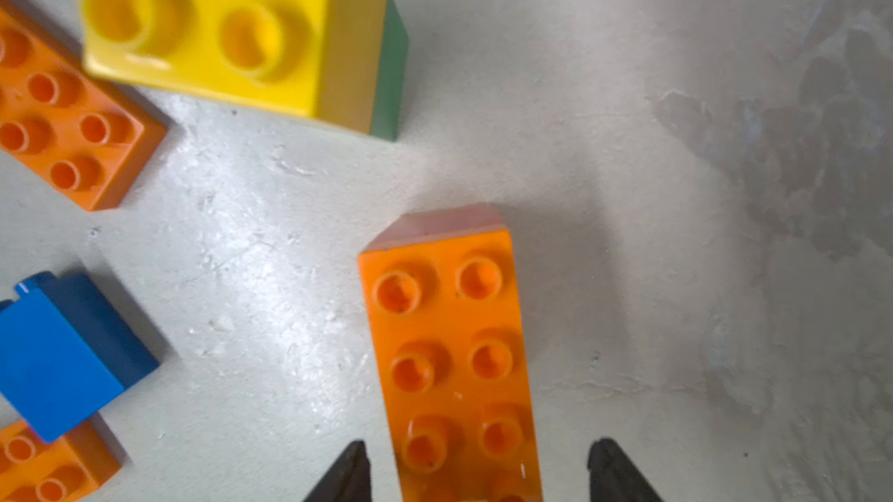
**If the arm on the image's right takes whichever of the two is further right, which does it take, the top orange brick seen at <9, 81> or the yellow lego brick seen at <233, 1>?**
The yellow lego brick.

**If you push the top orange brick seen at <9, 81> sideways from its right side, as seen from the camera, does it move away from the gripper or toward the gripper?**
Away from the gripper.

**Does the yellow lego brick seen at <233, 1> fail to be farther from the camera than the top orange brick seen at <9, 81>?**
Yes.

